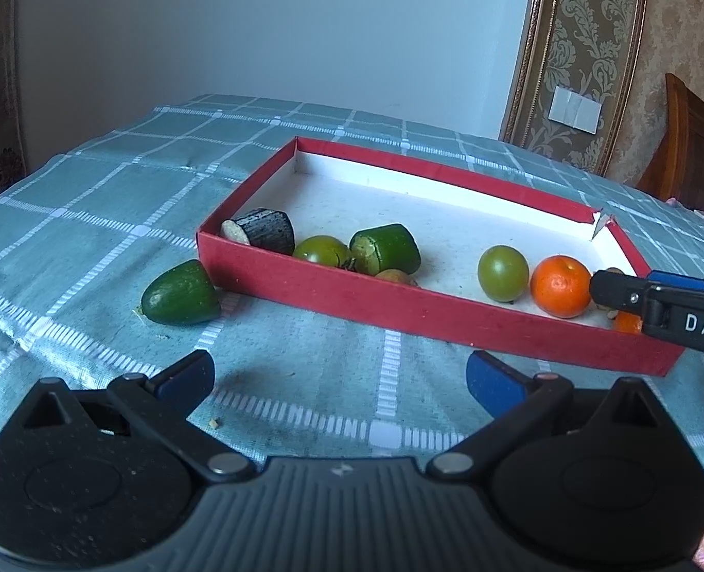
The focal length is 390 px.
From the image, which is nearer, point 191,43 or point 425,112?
point 191,43

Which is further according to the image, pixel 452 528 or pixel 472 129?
pixel 472 129

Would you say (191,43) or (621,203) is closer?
(621,203)

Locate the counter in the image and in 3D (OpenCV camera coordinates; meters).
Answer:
(70, 222), at (-0.211, -0.044, 0.228)

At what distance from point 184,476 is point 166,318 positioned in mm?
128

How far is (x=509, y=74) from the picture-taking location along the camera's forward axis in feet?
2.408

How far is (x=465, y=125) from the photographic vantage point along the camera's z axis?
85.0 cm

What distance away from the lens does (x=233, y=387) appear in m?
0.157

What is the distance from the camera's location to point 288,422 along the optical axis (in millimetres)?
148

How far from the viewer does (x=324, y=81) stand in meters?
0.759

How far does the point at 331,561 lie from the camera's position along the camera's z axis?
0.041 metres

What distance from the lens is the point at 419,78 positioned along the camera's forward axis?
772 mm

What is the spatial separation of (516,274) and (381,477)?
18.9 cm

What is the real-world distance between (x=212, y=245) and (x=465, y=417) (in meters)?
0.148

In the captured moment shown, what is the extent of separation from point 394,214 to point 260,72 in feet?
2.075

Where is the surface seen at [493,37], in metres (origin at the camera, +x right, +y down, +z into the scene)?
(0.337, -0.573, 0.714)

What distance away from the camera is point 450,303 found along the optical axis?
17.9 centimetres

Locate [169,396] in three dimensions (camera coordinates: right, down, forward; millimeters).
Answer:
(-52, 33, 99)
